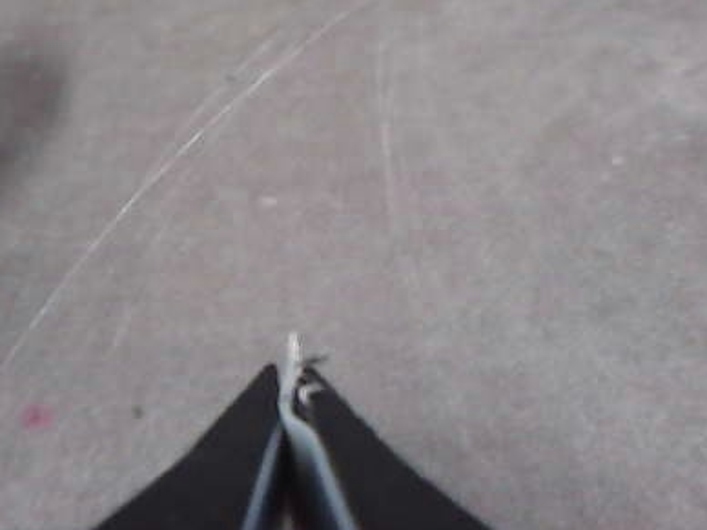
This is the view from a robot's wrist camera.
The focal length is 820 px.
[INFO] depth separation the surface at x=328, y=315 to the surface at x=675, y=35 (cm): 21.7
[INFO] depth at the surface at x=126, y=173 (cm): 41.4
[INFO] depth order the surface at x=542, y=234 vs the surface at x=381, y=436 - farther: surface at x=542, y=234
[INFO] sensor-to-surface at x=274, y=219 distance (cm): 39.3
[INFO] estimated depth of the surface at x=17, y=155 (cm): 42.1
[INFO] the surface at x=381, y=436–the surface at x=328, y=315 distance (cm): 6.3
